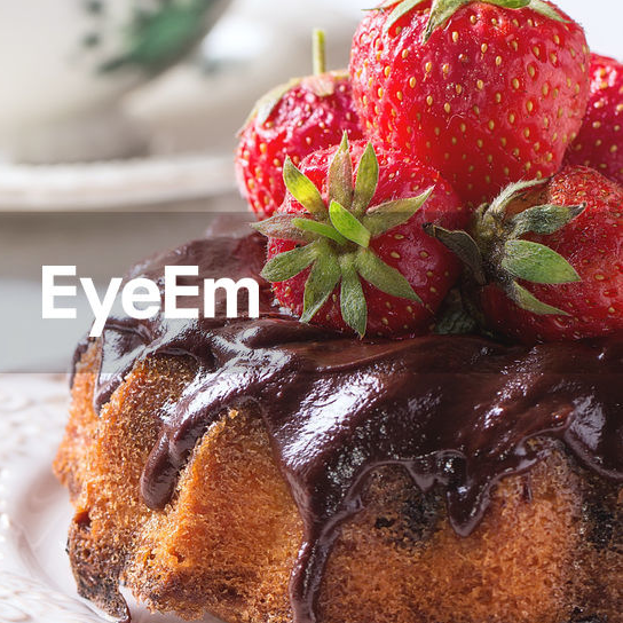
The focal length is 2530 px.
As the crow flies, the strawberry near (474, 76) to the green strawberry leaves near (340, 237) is 0.032 metres.
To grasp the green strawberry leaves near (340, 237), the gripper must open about 0.027 metres.
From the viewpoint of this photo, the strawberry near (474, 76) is 0.370 metres away.
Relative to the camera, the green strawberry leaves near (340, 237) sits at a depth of 0.363 metres.
